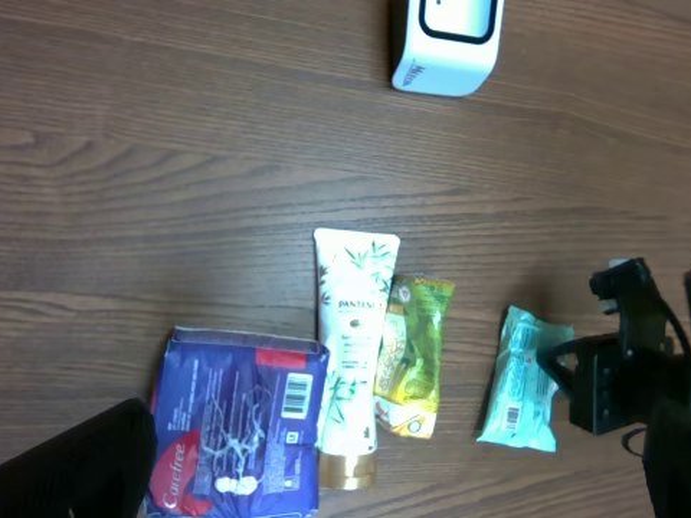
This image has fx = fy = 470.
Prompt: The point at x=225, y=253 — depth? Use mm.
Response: 407

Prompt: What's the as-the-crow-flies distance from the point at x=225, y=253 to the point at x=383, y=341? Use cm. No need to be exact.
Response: 15

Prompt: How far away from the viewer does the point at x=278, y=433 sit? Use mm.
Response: 348

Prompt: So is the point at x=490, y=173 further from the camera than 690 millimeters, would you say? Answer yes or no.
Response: no

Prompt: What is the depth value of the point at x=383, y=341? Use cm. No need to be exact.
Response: 40

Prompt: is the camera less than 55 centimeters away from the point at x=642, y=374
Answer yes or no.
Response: yes

